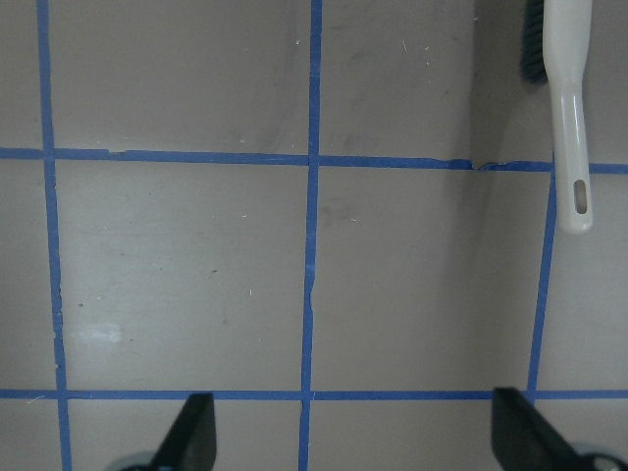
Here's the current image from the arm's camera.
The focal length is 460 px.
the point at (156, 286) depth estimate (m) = 0.441
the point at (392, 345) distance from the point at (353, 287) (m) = 0.074
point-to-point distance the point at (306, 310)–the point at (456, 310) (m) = 0.152
